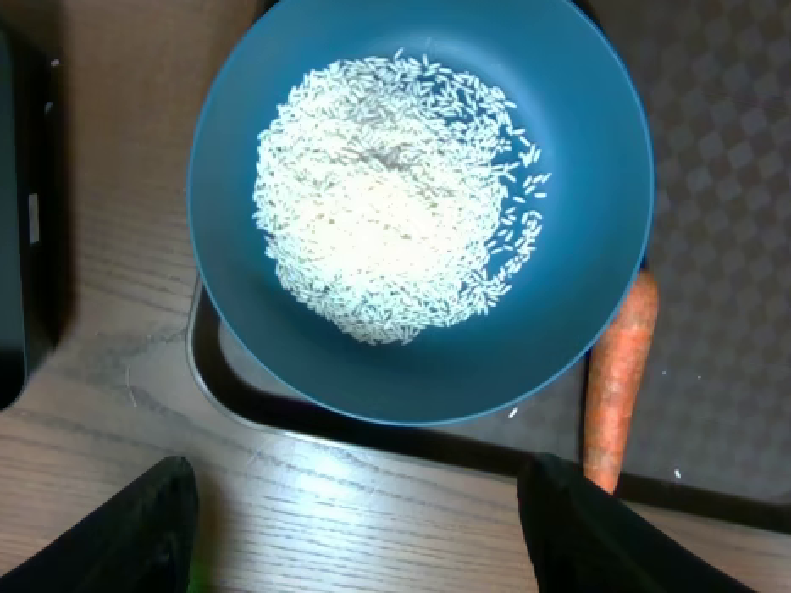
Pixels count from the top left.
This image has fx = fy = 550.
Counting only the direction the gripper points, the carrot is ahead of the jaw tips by 16.7 centimeters.
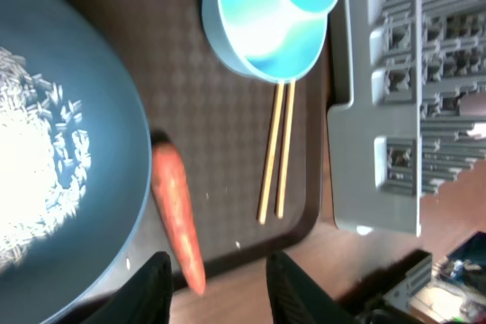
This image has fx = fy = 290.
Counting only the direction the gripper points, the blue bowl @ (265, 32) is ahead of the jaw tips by 22.4 centimeters.
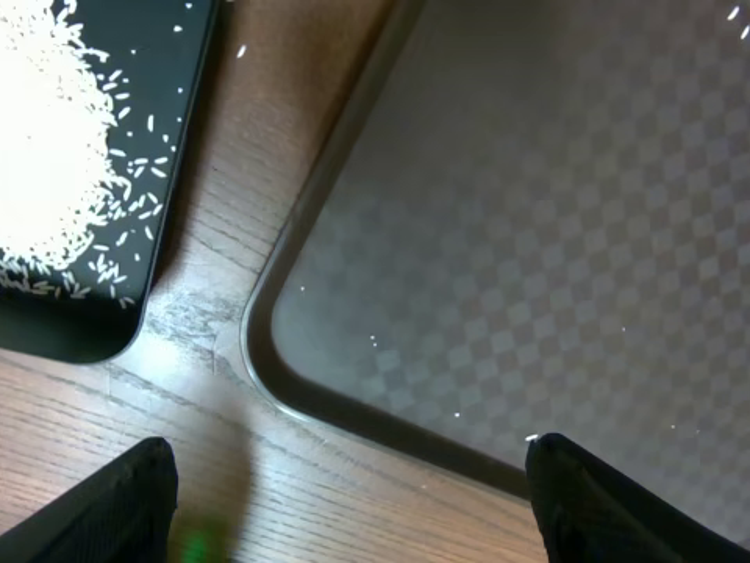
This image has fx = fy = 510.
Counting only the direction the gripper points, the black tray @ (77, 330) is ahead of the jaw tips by 12.9 centimeters.
